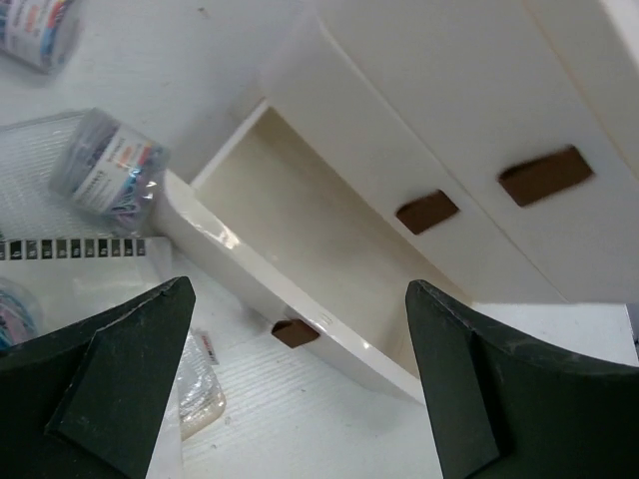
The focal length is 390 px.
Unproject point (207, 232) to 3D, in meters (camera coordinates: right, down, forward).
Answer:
(-0.061, -0.007, 0.228)

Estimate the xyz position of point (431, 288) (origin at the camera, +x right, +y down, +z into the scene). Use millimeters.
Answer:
(39, 15, 127)

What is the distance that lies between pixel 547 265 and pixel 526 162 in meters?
0.095

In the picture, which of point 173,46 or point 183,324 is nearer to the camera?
point 183,324

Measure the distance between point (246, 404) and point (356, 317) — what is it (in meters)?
0.124

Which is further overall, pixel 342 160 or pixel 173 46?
pixel 173 46

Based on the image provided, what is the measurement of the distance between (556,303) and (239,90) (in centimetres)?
30.0

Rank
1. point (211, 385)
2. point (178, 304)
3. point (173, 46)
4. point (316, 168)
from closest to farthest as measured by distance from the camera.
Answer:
1. point (178, 304)
2. point (211, 385)
3. point (173, 46)
4. point (316, 168)

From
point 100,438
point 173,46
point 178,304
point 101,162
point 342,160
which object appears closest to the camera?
point 100,438

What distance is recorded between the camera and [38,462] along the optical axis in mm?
72

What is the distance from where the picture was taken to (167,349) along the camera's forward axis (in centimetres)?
12.5

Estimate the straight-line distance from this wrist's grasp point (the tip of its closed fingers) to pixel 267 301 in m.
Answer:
0.136

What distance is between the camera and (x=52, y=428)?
0.072 meters

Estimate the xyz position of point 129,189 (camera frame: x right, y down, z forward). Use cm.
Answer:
(-10.9, -3.2, 23.2)

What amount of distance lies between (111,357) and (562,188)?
0.199 m

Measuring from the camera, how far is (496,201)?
21.8 centimetres

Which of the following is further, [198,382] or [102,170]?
[198,382]

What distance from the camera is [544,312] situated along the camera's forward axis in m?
0.511

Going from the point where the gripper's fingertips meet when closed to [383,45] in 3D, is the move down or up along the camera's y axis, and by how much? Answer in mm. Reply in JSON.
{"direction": "up", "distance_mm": 108}

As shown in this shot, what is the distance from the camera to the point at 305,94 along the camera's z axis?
23.3 centimetres

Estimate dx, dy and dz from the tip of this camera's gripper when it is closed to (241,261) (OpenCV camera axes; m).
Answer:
(-0.037, -0.006, 0.086)

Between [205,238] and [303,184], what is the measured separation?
5.56 inches

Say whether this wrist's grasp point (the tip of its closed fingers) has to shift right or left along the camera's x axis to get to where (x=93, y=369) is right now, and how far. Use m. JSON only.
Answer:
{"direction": "left", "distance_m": 0.042}

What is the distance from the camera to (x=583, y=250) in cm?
22.0

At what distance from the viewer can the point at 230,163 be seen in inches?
12.58

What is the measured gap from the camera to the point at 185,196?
0.735 feet

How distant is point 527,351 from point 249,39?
0.346 meters
